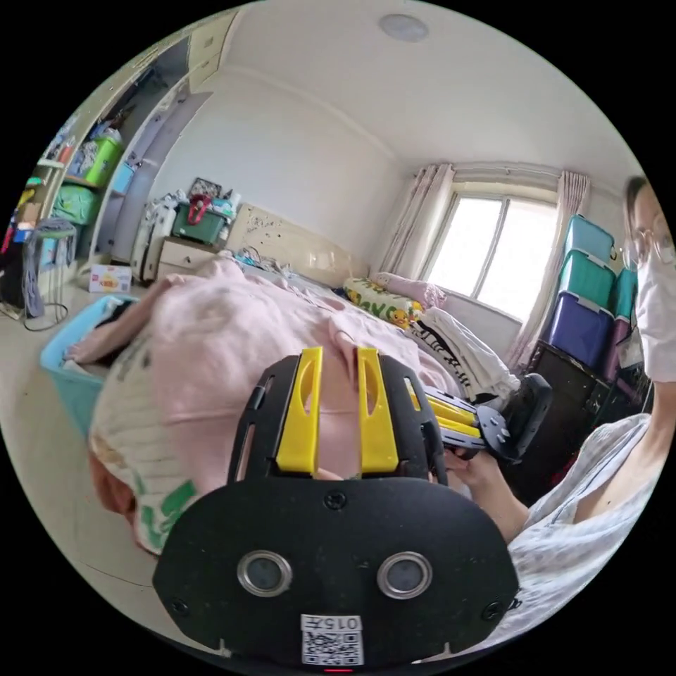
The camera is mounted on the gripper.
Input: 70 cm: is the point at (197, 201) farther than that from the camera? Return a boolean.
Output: True
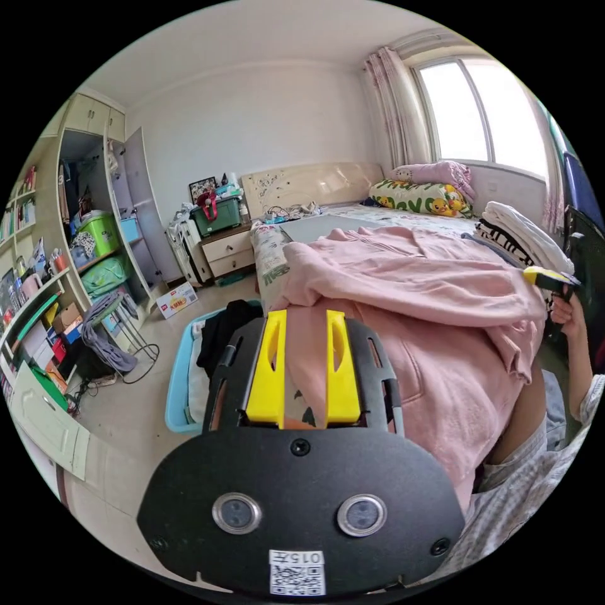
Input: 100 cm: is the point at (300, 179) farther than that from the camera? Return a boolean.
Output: True
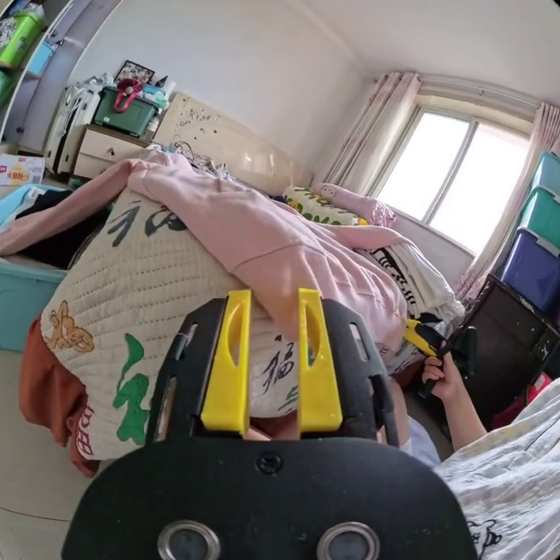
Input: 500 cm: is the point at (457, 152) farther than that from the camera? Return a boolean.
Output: False
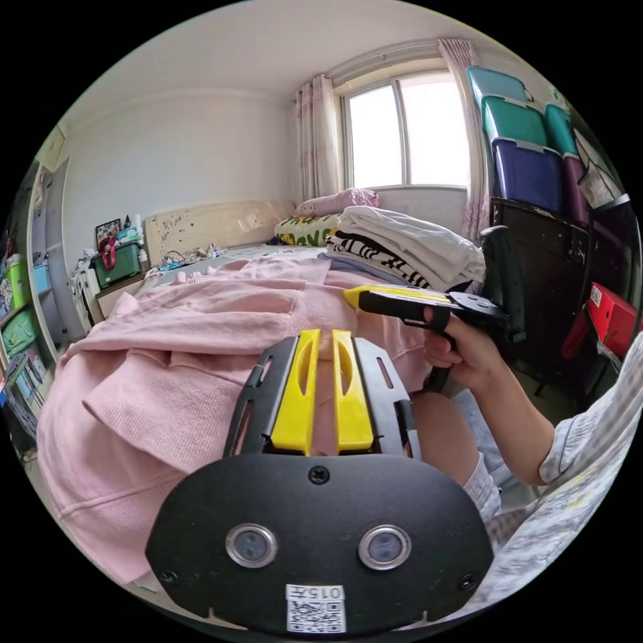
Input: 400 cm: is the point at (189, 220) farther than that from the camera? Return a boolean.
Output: False
